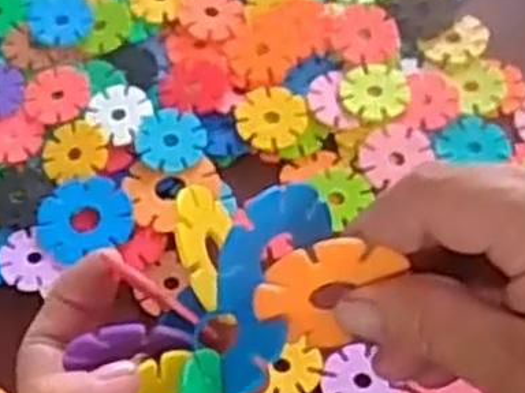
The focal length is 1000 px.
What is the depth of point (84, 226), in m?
0.44
